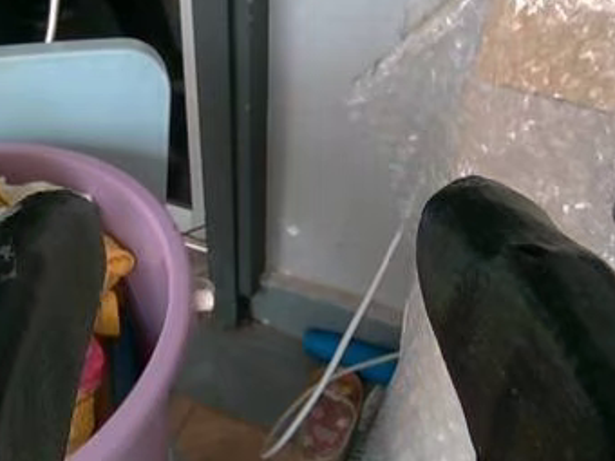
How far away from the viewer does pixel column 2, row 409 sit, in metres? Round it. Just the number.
0.06

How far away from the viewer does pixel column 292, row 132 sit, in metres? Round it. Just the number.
0.95

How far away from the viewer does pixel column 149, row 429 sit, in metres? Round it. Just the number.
0.38

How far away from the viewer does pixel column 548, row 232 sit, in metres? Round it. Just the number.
0.09

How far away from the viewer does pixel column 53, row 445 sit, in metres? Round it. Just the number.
0.08

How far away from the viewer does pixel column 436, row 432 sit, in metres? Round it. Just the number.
0.32

